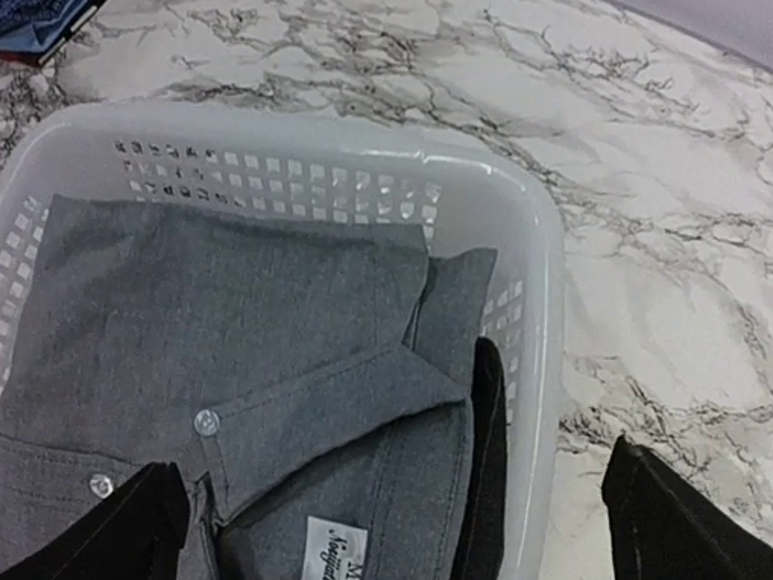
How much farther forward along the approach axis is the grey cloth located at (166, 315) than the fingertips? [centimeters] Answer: 12.1 centimeters
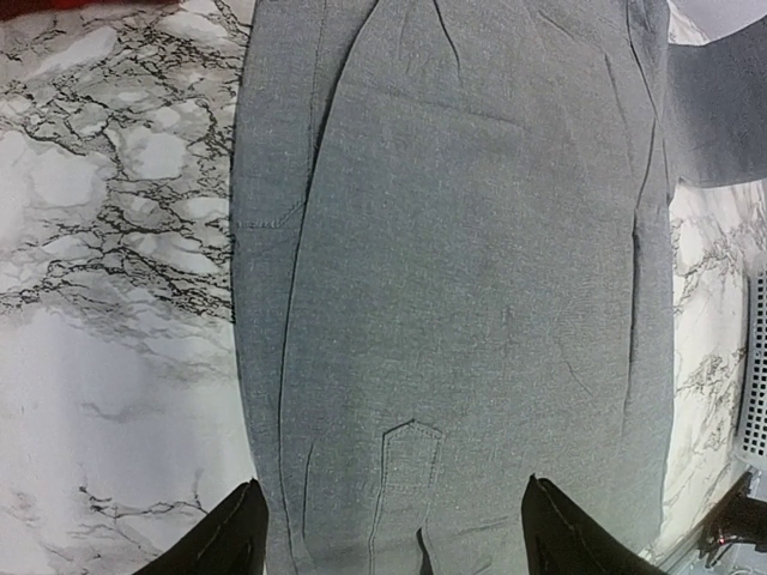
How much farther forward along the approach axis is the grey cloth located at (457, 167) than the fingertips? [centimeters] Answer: 14.6 centimeters
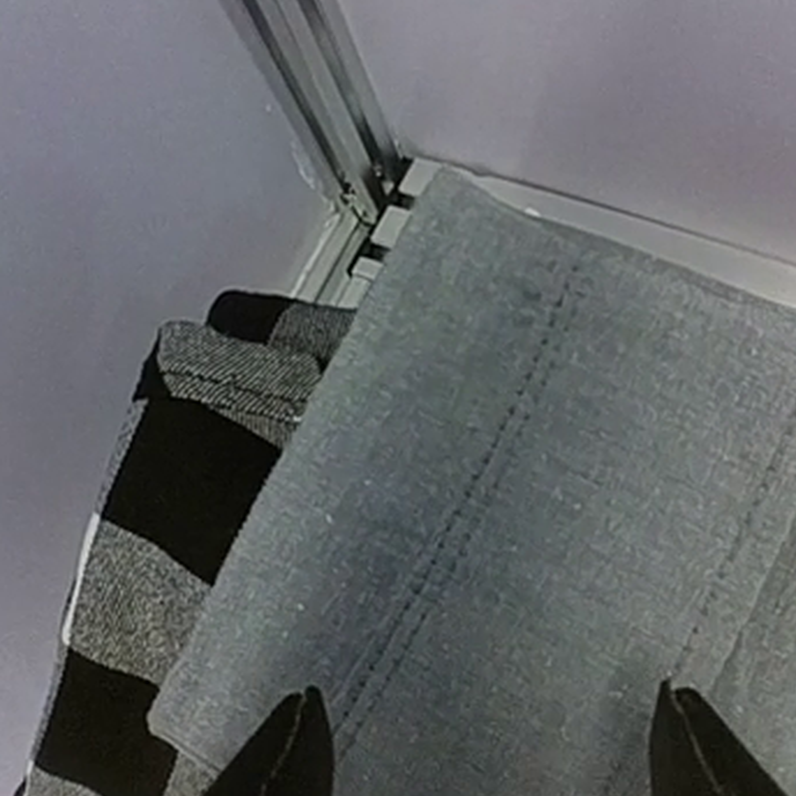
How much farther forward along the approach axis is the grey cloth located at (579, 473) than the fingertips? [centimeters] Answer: 3.9 centimeters
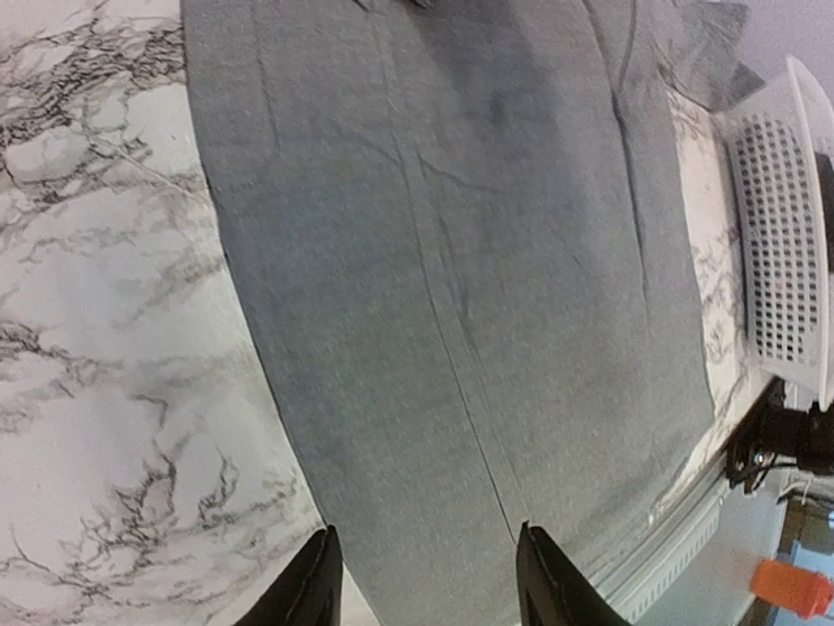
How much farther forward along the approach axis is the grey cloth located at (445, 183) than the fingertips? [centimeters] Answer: 15.2 centimeters
